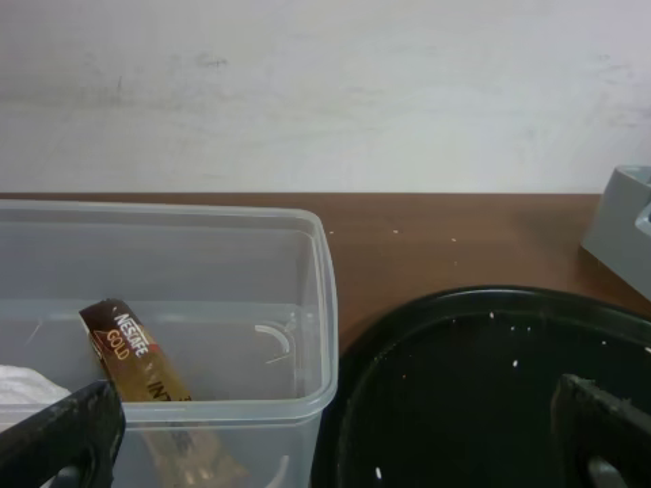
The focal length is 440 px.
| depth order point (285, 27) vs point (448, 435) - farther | Point (285, 27) |
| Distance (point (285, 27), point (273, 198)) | 0.214 m |
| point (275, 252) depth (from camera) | 0.346 m |
